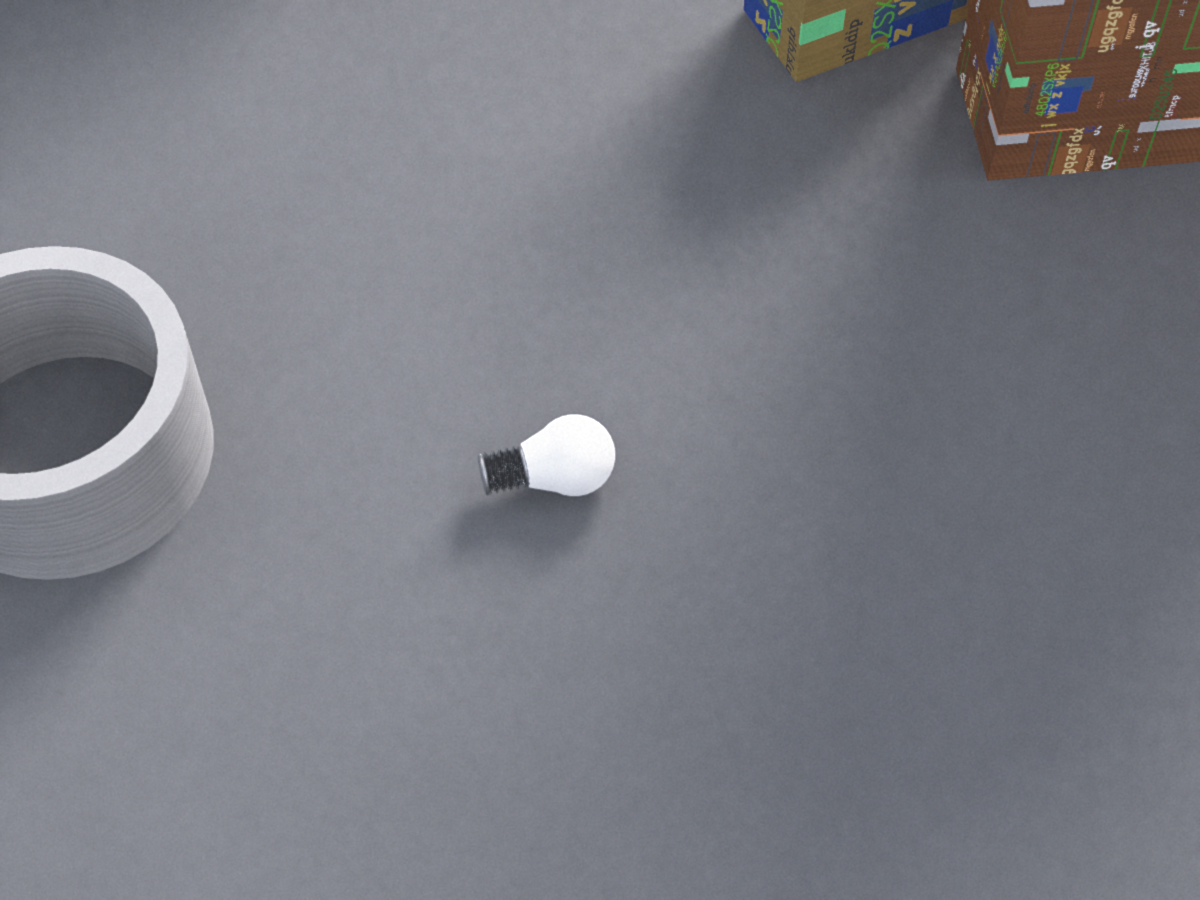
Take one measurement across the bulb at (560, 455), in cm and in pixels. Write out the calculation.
Real size ≈ 4.3 cm
Opposite edges: (478, 455), (614, 455)
Apparent size = 614 - 478 = 136 px
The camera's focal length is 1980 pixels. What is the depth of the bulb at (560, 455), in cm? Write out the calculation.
Depth = focal length · real size / apparent size = 1980 · 4.3 / 136 = 62.6 cm
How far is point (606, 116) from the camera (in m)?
0.720
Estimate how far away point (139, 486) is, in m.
0.598
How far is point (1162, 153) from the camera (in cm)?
70.0
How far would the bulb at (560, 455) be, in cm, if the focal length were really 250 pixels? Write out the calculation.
Depth = focal length · real size / apparent size = 250 · 4.3 / 136 = 7.9 cm
